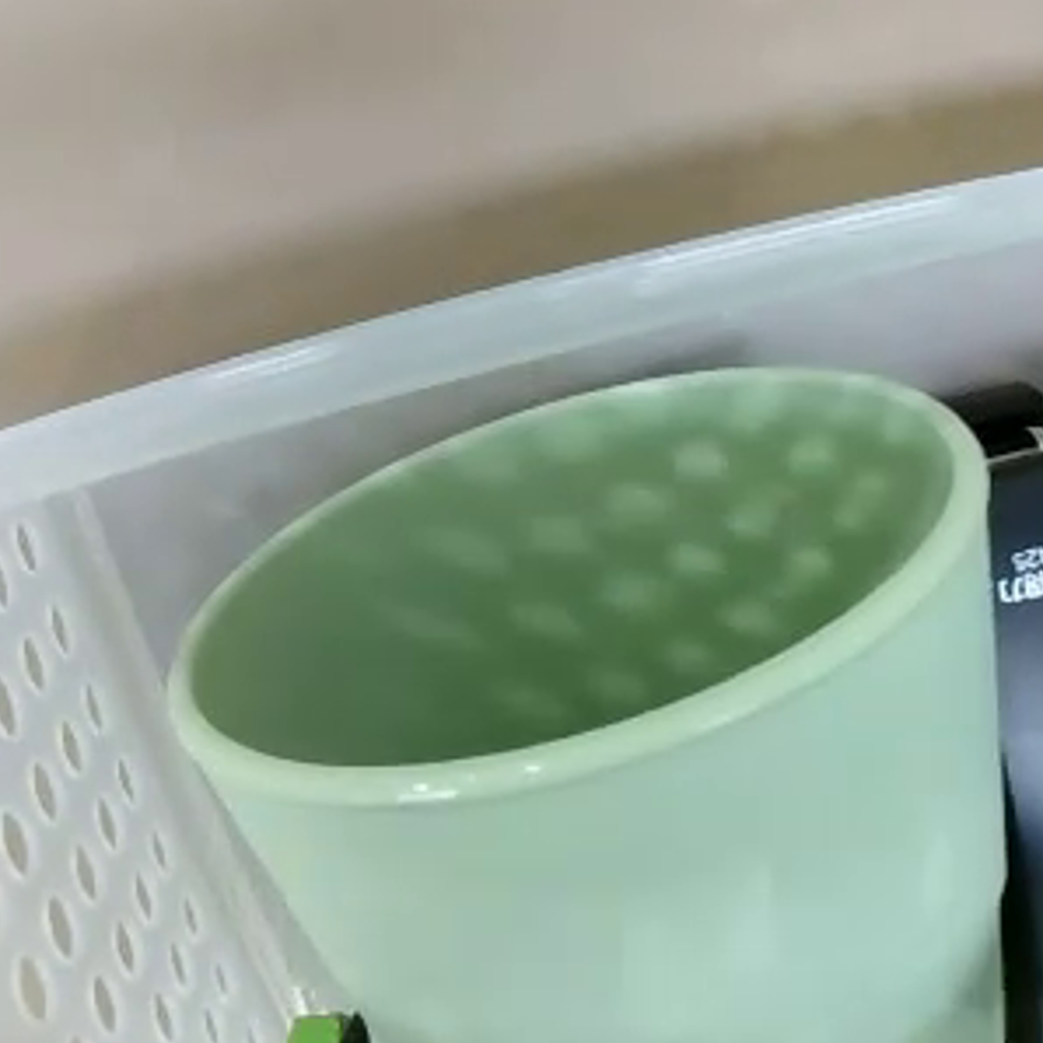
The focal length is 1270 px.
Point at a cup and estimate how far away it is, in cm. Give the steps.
Location: (603, 607)
Opposite edges: (306, 930), (998, 898)
Span in the image = sqrt((998 - 306)**2 + (930 - 898)**2) = 693 px
Physical span ~ 6.9 cm
Depth = focal length * physical span / span in the image = 1270 * 6.9 / 693 = 12.6 cm
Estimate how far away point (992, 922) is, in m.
0.129
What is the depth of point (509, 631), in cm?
13.8
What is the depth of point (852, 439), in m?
0.125
